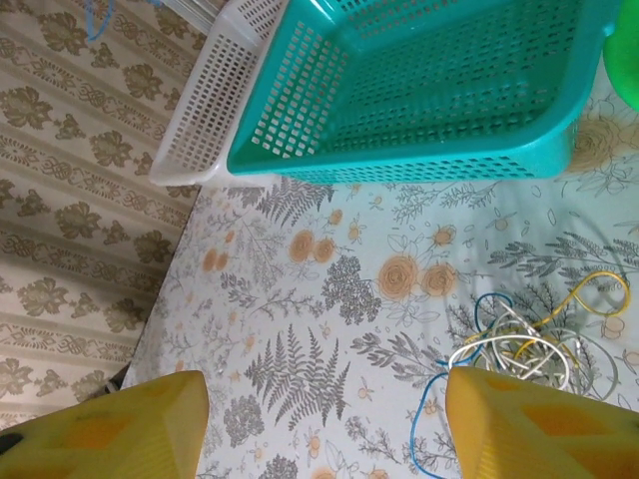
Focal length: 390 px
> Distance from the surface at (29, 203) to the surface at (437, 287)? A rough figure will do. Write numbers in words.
six hundred sixty-four millimetres
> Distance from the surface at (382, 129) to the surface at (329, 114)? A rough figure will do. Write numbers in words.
ninety-five millimetres
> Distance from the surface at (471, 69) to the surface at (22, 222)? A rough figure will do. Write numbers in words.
six hundred ninety-seven millimetres
